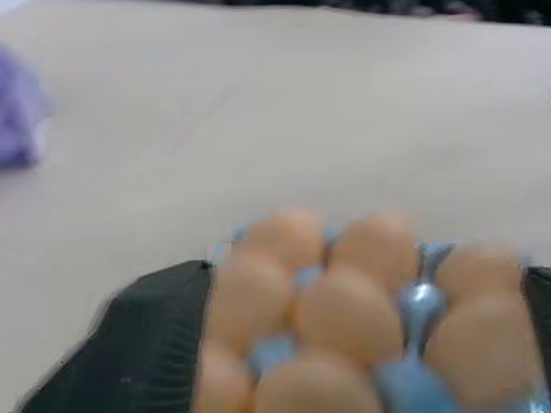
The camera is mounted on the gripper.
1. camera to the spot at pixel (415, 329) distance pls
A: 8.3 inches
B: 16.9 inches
A
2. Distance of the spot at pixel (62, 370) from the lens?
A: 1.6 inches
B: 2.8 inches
B
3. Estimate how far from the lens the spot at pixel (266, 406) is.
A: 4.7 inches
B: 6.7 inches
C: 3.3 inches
B
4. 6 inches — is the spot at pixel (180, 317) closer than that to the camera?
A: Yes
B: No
A
